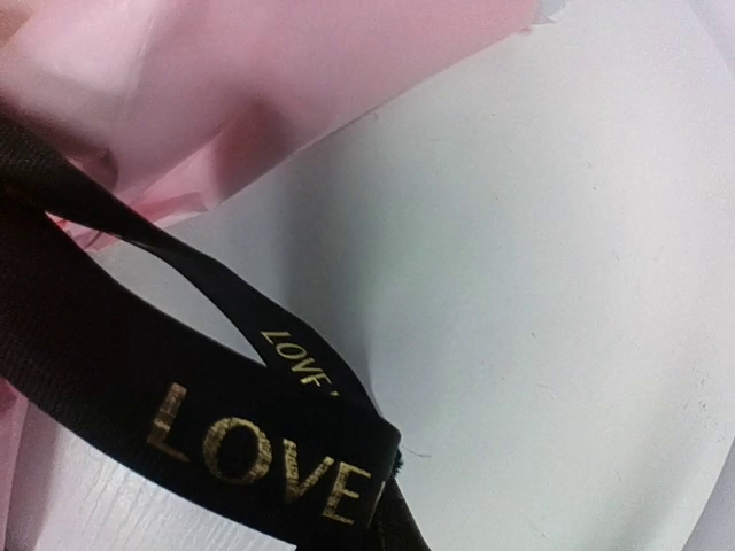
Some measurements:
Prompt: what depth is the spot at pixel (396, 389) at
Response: Somewhere near 14.8 cm.

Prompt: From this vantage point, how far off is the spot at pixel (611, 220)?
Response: 19.1 cm from the camera.

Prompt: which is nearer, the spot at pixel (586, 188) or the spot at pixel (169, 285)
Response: Closer: the spot at pixel (169, 285)

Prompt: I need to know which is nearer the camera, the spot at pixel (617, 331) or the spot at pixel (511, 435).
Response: The spot at pixel (511, 435) is the nearer one.

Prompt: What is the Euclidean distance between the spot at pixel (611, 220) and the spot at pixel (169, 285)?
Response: Approximately 22.0 cm.

